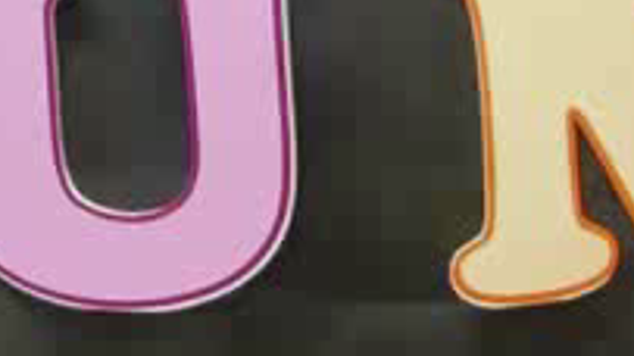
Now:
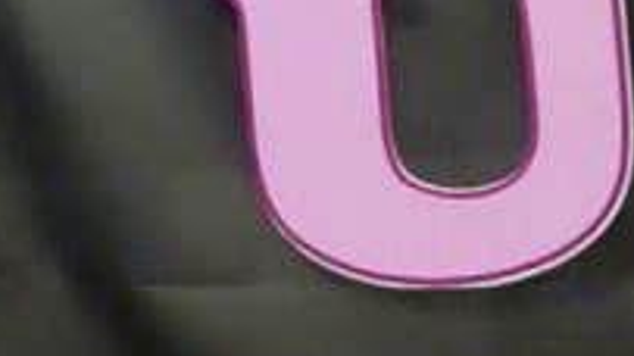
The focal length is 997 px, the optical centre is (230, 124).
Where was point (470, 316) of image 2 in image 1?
[149, 339]
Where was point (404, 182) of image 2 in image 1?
[75, 203]
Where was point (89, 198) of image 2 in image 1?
out of view
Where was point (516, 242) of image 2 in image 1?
[184, 267]
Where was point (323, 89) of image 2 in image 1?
[0, 105]
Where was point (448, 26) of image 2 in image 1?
[118, 45]
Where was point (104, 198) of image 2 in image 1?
out of view
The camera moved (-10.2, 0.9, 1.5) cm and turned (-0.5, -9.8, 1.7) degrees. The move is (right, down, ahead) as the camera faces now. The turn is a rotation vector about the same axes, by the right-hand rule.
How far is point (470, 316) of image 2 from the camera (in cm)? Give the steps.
In image 1: (149, 339)
Lens distortion: too large to triangulate
Depth by eye ≈ 64.9 cm
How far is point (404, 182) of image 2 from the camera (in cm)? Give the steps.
In image 1: (75, 203)
Lens distortion: too large to triangulate
Depth by eye ≈ 66.5 cm
